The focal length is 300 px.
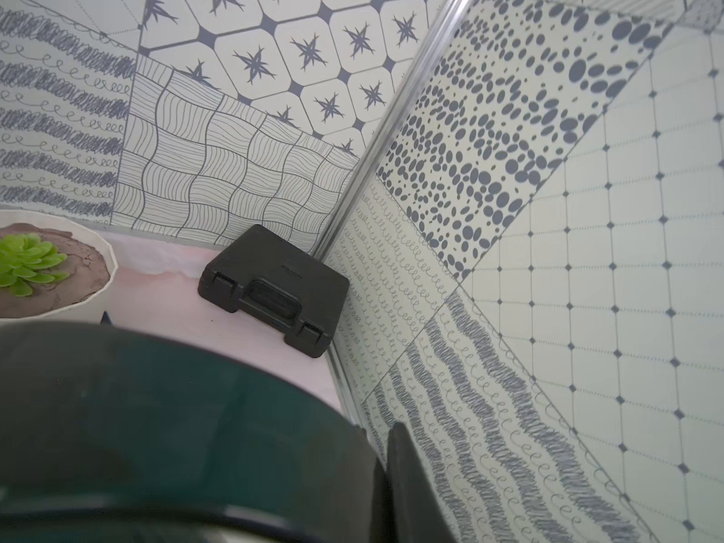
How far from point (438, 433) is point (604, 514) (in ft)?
0.66

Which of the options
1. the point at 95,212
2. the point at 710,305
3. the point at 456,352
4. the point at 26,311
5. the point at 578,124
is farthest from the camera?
the point at 95,212

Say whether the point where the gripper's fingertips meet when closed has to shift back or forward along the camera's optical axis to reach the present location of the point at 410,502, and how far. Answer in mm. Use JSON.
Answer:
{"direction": "back", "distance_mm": 32}

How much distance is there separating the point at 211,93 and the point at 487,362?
55.1 cm

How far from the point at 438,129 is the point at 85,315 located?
530 millimetres

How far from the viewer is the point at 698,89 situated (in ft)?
0.87

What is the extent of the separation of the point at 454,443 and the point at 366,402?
200 millimetres

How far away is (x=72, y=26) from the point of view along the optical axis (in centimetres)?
37.9

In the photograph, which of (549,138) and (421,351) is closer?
(549,138)

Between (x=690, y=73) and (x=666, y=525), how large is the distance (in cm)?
38.3

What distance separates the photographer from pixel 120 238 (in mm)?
518

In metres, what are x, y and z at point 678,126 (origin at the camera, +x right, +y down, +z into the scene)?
(0.301, -0.129, 0.273)

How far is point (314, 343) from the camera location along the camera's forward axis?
0.52m

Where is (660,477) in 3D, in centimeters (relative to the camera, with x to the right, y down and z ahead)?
(26.4, 16.9, 26.1)

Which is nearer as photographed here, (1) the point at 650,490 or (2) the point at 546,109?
(1) the point at 650,490

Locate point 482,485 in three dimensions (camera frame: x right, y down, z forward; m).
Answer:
(0.155, 0.256, 0.389)

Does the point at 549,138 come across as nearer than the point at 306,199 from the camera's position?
Yes

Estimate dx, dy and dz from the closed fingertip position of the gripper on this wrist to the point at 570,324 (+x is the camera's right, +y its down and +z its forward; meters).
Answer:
(0.227, 0.006, 0.231)

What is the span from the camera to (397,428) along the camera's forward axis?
9.0cm

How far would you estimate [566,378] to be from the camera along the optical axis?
12.81 inches

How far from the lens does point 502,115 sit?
425 millimetres

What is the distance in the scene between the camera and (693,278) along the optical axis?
25.5cm

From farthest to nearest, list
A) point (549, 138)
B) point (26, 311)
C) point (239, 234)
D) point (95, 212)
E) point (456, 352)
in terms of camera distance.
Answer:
point (239, 234)
point (95, 212)
point (456, 352)
point (549, 138)
point (26, 311)

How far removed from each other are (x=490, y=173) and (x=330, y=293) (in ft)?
1.14

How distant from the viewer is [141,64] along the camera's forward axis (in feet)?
1.39

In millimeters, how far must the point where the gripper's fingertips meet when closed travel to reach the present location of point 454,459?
402

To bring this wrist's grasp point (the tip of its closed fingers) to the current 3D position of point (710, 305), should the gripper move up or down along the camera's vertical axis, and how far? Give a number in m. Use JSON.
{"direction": "up", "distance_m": 0.022}
